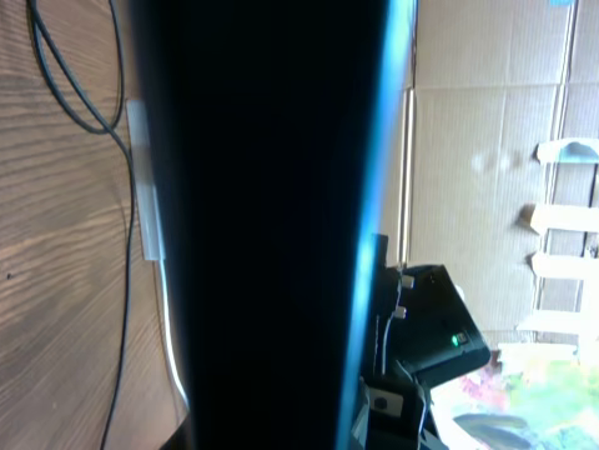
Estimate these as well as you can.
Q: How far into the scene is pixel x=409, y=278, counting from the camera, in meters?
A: 0.261 meters
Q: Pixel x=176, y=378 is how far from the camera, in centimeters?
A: 63.2 centimeters
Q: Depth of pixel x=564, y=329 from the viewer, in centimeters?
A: 101.3 centimeters
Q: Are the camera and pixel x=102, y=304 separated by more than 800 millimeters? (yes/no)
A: no
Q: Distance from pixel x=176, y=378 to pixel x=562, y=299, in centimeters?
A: 89.4 centimeters
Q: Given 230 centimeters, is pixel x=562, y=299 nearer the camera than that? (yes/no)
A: yes
